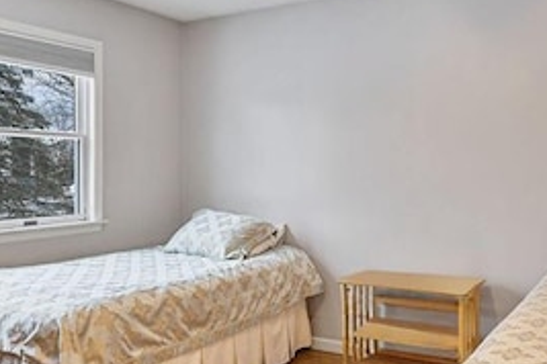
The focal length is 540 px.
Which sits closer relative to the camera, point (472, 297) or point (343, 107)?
point (472, 297)

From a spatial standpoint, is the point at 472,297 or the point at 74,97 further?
the point at 74,97

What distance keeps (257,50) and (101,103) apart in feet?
3.94

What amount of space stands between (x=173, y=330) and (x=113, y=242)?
155 cm

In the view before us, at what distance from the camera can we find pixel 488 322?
321 centimetres

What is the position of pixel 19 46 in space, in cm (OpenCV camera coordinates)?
(-155, -85, 354)

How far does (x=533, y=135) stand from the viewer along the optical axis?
3.06 metres

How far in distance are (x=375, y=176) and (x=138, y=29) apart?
7.11 ft

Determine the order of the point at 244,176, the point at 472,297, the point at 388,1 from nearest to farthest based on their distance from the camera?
1. the point at 472,297
2. the point at 388,1
3. the point at 244,176

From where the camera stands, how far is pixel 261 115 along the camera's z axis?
13.7ft

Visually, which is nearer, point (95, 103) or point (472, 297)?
point (472, 297)

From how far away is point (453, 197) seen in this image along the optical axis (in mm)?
3334

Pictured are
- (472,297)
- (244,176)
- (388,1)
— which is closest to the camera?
(472,297)

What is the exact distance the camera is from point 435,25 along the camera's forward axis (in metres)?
3.39

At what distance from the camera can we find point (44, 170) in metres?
3.81

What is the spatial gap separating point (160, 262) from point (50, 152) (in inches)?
44.5

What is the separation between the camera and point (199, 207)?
14.9 feet

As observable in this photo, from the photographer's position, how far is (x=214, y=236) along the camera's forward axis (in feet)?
12.4

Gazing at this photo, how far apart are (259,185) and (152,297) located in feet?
5.36

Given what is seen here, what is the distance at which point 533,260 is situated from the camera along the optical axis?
10.1 ft

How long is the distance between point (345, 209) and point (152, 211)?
5.24 feet

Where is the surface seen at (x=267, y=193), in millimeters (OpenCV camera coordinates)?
(-23, 85, 4148)

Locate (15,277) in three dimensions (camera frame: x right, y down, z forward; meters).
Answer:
(-1.31, 0.49, 2.95)
